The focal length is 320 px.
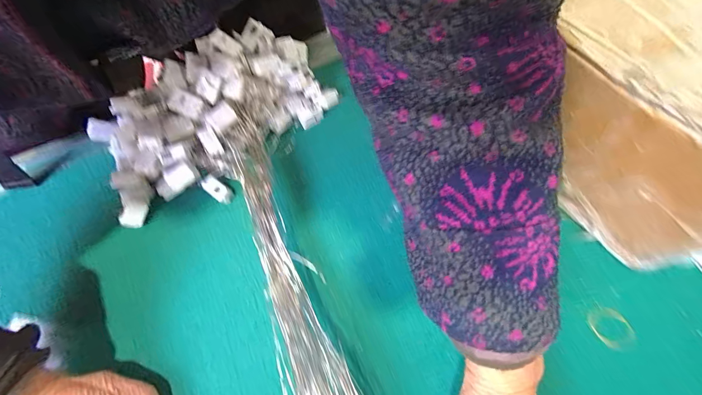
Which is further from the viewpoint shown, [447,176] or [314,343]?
[314,343]

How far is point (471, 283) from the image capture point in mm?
185

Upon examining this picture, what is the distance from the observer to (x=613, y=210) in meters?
0.264

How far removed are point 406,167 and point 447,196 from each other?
30mm

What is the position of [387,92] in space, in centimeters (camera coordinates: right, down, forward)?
(2.2, -6.4, 19.4)

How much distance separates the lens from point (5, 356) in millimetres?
215

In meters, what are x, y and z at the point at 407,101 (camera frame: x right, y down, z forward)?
(0.033, -0.056, 0.187)

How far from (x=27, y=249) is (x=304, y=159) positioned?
0.295 meters

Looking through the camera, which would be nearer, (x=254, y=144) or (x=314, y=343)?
(x=314, y=343)

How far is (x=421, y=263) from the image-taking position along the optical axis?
226mm

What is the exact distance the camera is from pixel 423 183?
0.190 meters

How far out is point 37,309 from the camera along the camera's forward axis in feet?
0.958

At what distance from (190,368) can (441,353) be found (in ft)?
0.700

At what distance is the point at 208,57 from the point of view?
32.0 cm

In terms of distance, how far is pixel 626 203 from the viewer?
251 millimetres

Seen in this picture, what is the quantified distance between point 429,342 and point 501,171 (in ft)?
0.551

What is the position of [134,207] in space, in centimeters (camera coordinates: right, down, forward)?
(-21.5, 1.0, 31.4)

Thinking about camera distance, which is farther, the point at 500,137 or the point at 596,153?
the point at 596,153

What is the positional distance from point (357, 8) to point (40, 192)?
0.405 metres

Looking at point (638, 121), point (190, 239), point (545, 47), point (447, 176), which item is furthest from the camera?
point (190, 239)

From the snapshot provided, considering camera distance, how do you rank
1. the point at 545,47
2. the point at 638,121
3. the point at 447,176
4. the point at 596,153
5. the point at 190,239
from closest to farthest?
the point at 545,47, the point at 447,176, the point at 638,121, the point at 596,153, the point at 190,239

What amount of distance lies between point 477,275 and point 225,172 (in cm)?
25.3

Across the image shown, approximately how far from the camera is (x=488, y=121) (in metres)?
0.161
